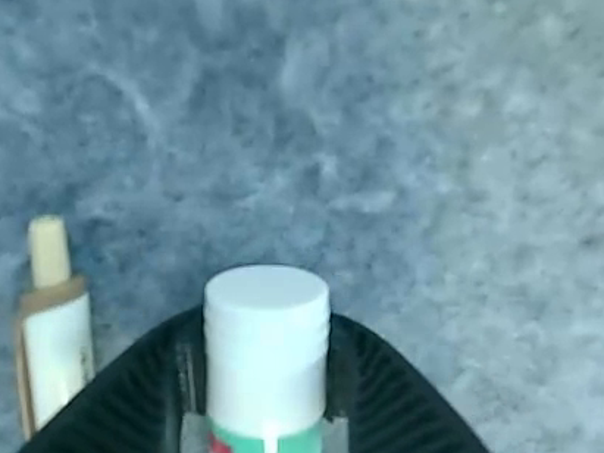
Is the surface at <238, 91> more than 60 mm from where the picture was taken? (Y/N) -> Y
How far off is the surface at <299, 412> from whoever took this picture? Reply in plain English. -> It's about 116 mm away.
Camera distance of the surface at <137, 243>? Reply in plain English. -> That's 123 mm.
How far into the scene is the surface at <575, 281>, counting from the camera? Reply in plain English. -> It's 127 mm away.
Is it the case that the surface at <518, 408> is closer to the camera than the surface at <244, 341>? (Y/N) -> N
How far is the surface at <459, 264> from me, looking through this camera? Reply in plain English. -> 125 mm or so.
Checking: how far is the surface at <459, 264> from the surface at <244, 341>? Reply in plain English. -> Just about 43 mm.
